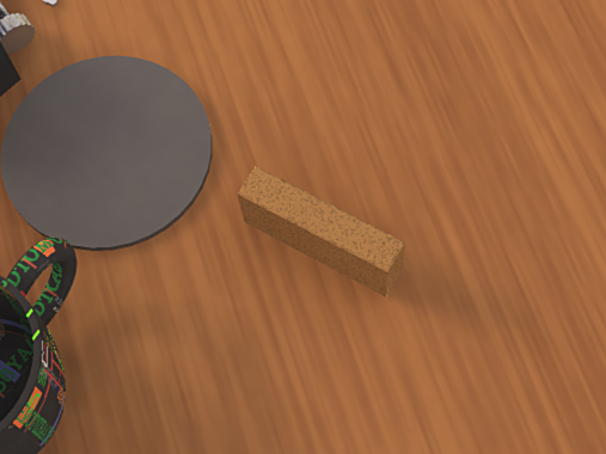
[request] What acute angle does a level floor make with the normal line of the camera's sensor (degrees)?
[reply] 68
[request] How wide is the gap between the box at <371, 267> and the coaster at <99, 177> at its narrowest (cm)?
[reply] 2.5
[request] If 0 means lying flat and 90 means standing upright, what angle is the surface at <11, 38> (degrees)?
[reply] 89
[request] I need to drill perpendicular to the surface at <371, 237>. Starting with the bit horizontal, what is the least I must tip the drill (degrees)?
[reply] 90
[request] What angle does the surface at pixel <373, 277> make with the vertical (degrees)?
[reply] 0
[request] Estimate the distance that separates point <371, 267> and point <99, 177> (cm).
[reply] 13.4
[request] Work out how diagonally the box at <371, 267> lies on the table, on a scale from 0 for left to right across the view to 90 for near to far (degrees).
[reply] 30
